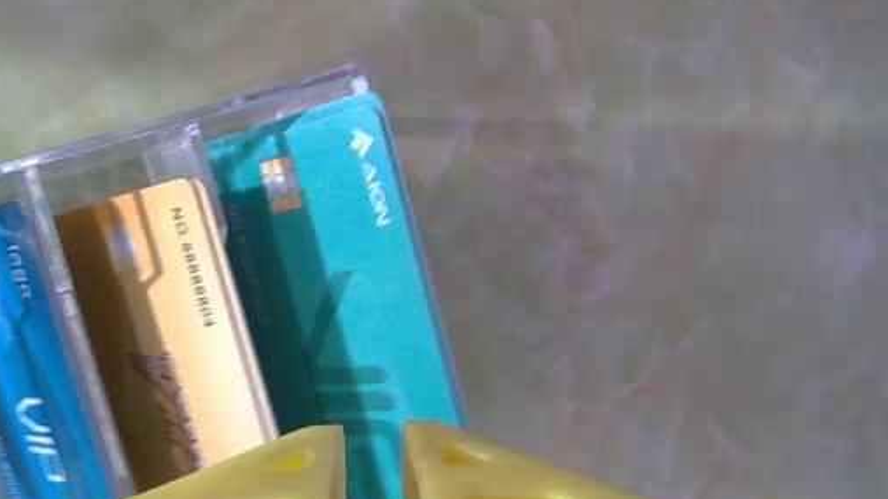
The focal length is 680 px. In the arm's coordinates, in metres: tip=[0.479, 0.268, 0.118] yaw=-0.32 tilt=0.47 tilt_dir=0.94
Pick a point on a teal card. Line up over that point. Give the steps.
Teal card: pixel (340, 275)
Spot straight below the gripper: (339, 373)
Gap right in the picture ~ 0.000 m
Gap up in the picture ~ 0.019 m
Picture right, in the arm's axes = (cos(yaw), sin(yaw)) = (cos(-0.32), sin(-0.32)) = (0.949, -0.315)
Picture up, in the arm's axes = (-sin(yaw), cos(yaw)) = (0.315, 0.949)
Move = gap right * picture right + gap up * picture up = 0.000 * (0.949, -0.315) + 0.019 * (0.315, 0.949) = (0.006, 0.018) m
New position = tip + move = (0.479, 0.268) + (0.006, 0.018) = (0.485, 0.286) m
Distance to move = sqrt(0.006**2 + 0.018**2) = 0.019 m
Lined up before the move (within 0.02 m)? 0.019 < 0.02, so yes
